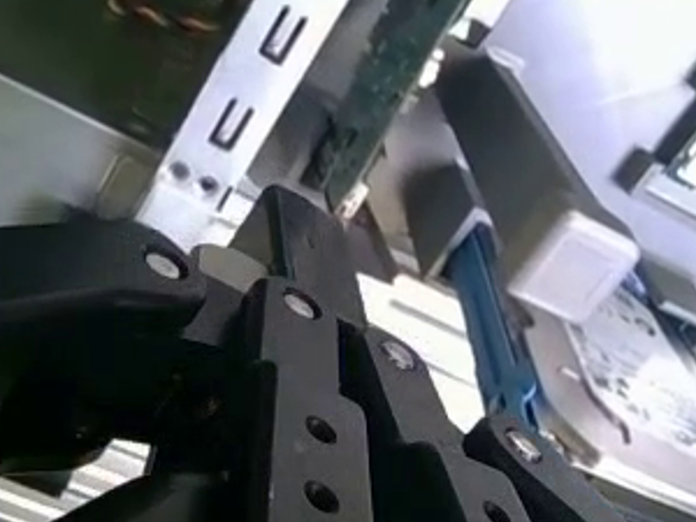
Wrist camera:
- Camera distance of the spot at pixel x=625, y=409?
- 31.3 cm
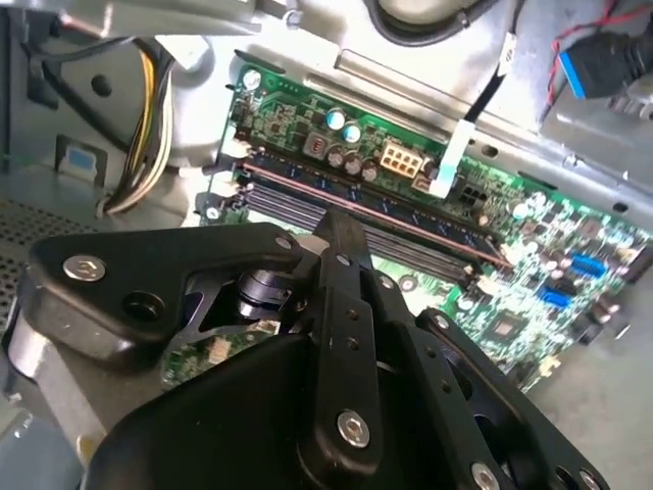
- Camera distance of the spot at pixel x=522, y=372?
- 26.9 cm
